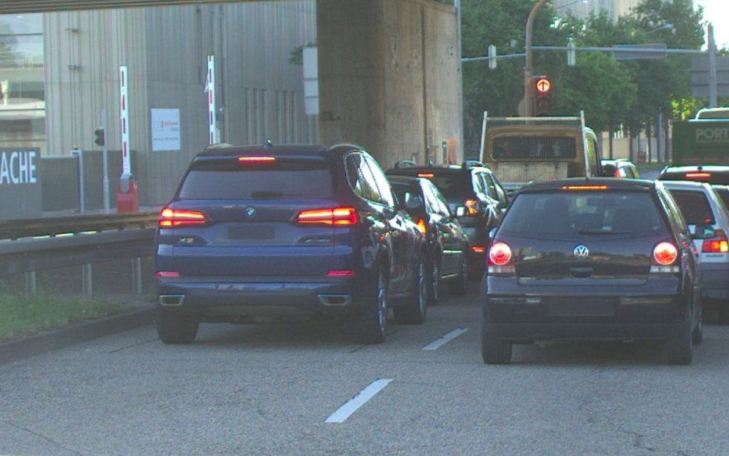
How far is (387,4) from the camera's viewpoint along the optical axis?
4520 cm

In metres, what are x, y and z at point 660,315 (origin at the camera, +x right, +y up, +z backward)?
(2.22, -0.66, -18.87)

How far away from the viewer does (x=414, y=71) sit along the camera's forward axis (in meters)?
46.2

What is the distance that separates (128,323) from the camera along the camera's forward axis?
23459 mm

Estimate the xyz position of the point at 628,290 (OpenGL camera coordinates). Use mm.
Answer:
(1980, -468, -18855)

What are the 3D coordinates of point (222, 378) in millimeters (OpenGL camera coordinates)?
(-1009, -1061, -17893)

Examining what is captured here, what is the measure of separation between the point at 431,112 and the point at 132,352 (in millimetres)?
27670

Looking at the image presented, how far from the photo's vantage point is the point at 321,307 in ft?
69.9

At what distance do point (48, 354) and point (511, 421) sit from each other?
6320mm

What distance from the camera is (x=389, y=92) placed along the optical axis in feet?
148

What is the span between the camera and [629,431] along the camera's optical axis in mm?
14374

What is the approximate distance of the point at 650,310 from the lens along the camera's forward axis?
18787 millimetres

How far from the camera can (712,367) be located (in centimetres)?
1874

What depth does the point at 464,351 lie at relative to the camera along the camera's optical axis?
66.4 ft

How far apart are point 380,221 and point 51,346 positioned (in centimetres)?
296
